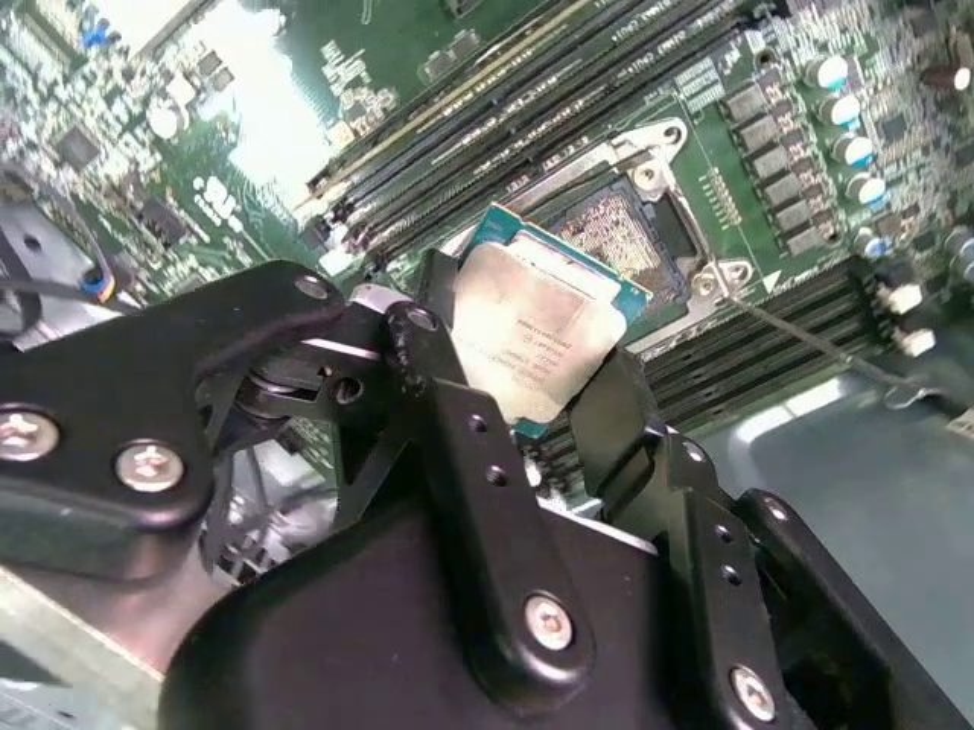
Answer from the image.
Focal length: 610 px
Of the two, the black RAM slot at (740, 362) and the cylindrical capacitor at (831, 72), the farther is the black RAM slot.
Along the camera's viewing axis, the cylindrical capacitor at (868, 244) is 19.9 cm out.
